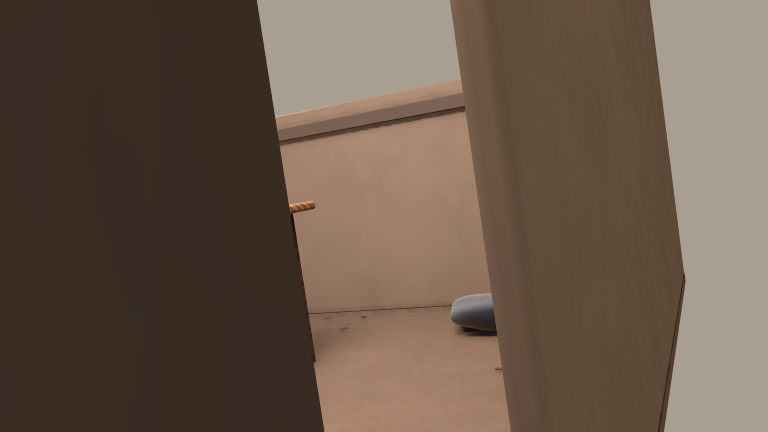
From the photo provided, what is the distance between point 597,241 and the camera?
4.486 feet

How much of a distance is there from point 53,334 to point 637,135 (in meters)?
2.295

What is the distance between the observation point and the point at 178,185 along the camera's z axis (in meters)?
0.335

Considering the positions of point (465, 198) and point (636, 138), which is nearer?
point (636, 138)

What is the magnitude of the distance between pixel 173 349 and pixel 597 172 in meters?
1.262

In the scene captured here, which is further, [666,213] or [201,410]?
[666,213]

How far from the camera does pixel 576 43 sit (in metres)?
1.404

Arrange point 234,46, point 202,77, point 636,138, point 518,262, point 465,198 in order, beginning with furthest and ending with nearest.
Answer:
1. point 465,198
2. point 636,138
3. point 518,262
4. point 234,46
5. point 202,77

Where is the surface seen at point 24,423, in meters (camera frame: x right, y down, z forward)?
(-0.210, 0.121, 0.404)

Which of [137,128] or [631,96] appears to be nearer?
[137,128]

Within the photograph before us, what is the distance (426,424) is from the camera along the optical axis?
231.7 centimetres

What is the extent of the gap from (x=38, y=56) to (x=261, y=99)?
0.118 meters

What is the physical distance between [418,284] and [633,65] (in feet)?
7.000

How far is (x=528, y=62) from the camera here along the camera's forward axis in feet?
3.251

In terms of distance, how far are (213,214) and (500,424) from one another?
2051 millimetres

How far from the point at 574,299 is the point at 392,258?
3279 millimetres

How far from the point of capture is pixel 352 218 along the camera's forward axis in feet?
14.617

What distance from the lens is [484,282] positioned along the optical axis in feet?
13.537

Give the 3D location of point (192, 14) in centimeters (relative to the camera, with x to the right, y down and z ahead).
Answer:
(-9.4, -9.9, 33.8)

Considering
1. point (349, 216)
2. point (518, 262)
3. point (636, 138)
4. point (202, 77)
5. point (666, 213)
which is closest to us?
point (202, 77)

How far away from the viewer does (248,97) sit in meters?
0.372

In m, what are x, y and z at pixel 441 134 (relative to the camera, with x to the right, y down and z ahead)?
(0.344, -0.488, 4.135)

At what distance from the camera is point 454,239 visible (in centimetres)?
417.6
